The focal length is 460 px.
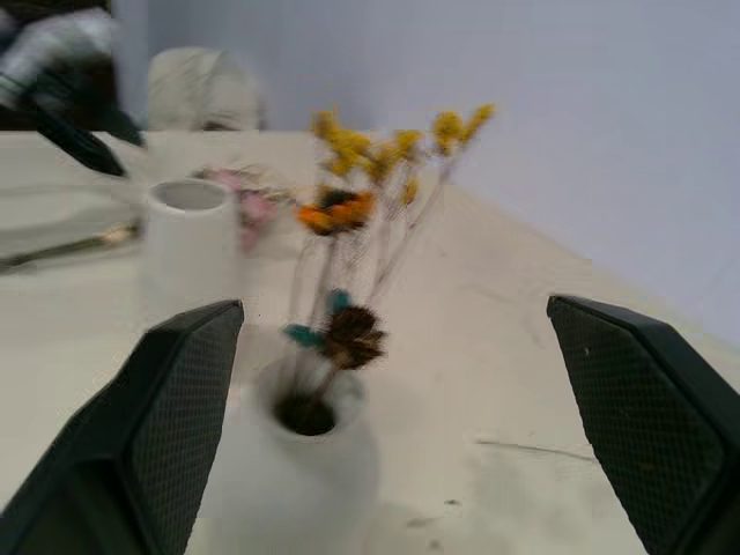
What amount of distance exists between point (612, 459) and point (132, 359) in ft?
0.269

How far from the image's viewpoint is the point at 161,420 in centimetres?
6.4

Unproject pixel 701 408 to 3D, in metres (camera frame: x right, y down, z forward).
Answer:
(0.045, 0.018, 0.060)

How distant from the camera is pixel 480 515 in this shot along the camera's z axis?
0.306 m

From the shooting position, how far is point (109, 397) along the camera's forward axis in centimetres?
6.3

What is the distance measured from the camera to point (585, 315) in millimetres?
87

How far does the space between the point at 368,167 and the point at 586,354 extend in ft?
0.378

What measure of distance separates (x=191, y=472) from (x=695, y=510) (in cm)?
7.4

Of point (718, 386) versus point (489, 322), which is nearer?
point (718, 386)

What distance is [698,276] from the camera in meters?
0.550

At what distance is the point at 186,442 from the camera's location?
0.072m

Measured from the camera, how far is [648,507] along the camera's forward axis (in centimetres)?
7.0

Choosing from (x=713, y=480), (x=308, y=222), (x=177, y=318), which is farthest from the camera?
(x=308, y=222)

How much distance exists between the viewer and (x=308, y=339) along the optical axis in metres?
0.188

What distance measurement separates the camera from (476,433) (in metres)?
0.361

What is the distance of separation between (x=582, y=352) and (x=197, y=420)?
0.073 meters

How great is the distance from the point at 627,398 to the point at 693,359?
1.2 centimetres

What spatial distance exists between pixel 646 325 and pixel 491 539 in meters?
0.275

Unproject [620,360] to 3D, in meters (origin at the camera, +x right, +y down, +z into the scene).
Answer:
(0.043, 0.014, 0.076)

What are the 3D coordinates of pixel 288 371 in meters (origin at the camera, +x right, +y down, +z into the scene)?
(-0.034, 0.044, 0.207)

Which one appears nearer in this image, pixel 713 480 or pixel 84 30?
pixel 713 480

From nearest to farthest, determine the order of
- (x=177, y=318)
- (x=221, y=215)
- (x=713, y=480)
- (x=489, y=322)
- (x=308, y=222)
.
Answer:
(x=713, y=480), (x=177, y=318), (x=308, y=222), (x=221, y=215), (x=489, y=322)

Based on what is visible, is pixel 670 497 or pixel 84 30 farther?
pixel 84 30
